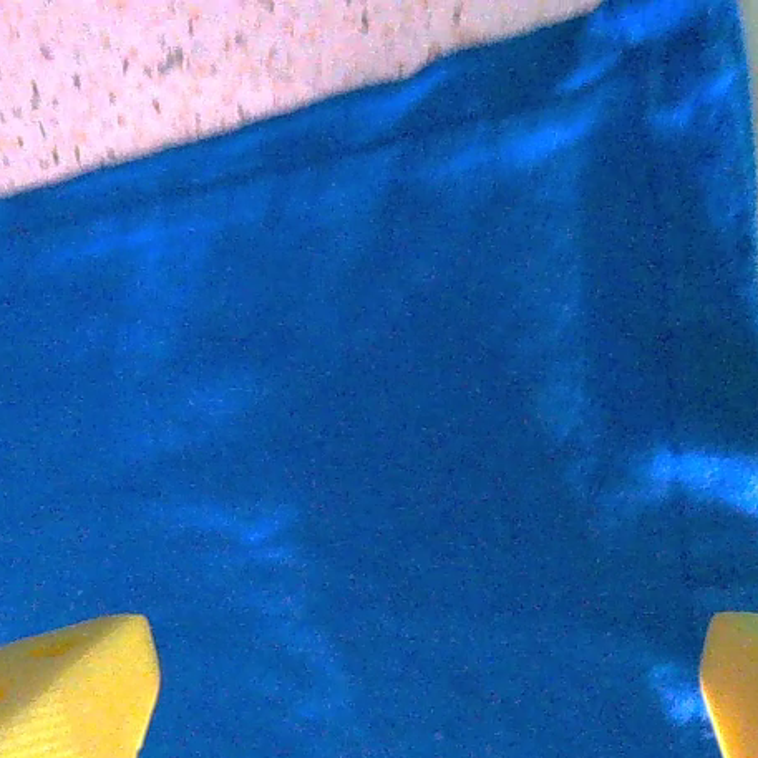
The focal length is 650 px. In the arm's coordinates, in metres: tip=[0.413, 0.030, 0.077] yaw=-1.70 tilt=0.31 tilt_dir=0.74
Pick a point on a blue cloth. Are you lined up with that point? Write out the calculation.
Blue cloth: at (369, 388)
Spot straight below the gripper: (489, 485)
Gap right in the image ≈ -0.029 m
Gap up in the image ≈ 0.022 m
Image right, in the arm's axes = (cos(yaw), sin(yaw)) = (cos(-1.70), sin(-1.70)) = (-0.129, -0.992)
Image up, in the arm's axes = (-sin(yaw), cos(yaw)) = (0.992, -0.129)
Move = gap right · image right + gap up · image up = -0.029 · (-0.129, -0.992) + 0.022 · (0.992, -0.129) = (0.026, 0.026) m
New position = tip + move = (0.413, 0.030) + (0.026, 0.026) = (0.439, 0.056) m
Length of the move = √(0.026² + 0.026²) = 0.037 m
Lined up (within 0.02 m)? 0.037 ≥ 0.02, so no
